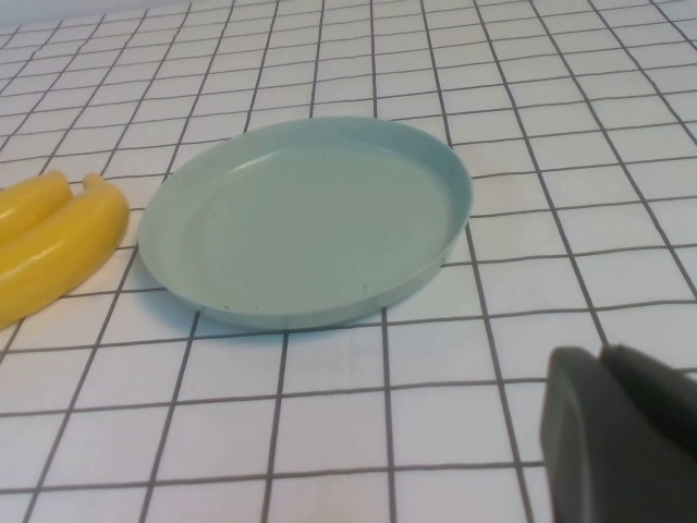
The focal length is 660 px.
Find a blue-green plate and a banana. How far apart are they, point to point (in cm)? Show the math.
Blue-green plate: pixel (303, 223), depth ≈ 38.9 cm
Banana: pixel (59, 253), depth ≈ 36.0 cm
Difference across the image ≈ 13.1 cm
Depth difference = 38.9 - 36.0 = 2.9 cm
Distance = √(difference across the image² + depth difference²) = √(13.1² + 2.9²) = 13.4 cm
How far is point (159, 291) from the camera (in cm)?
36.5
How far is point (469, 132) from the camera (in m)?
0.448
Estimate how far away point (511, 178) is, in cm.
40.1
